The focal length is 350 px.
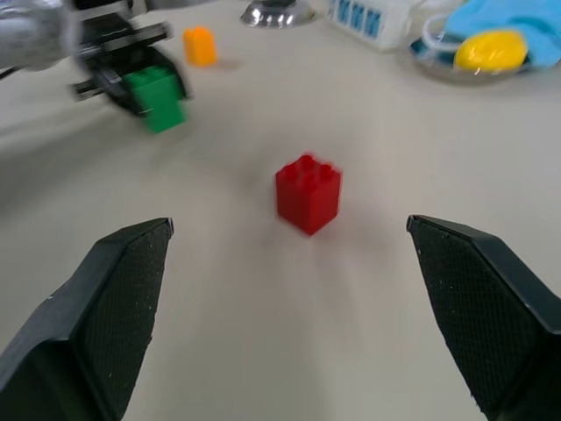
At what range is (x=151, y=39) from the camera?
0.298m

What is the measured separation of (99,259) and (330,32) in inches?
23.15

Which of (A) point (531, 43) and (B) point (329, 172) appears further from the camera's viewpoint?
(A) point (531, 43)

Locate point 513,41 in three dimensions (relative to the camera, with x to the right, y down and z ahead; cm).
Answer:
(25.4, -17.8, 37.0)

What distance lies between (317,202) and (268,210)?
5.0 centimetres

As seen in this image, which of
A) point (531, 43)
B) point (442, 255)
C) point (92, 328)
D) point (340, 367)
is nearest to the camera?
point (92, 328)

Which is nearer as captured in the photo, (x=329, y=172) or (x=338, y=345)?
(x=338, y=345)

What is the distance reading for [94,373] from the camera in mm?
58

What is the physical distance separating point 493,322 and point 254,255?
167 millimetres

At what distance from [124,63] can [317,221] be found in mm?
215

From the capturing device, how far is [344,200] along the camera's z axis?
0.841 ft

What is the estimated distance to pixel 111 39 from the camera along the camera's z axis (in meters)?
0.277

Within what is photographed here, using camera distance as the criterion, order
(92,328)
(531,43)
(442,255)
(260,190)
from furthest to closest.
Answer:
1. (531,43)
2. (260,190)
3. (442,255)
4. (92,328)

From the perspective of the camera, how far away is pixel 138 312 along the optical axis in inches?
2.98

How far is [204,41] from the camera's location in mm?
453

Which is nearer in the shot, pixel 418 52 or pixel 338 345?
pixel 338 345

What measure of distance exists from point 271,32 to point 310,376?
56.2 centimetres

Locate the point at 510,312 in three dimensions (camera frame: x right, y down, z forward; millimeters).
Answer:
(42, 19, 61)

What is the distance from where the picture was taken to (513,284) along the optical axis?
0.063 m

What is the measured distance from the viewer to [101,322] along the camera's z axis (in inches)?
2.38

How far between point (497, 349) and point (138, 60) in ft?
1.063

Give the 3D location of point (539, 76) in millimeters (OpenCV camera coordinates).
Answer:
(298, -148, 390)

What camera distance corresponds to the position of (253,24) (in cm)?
60.5
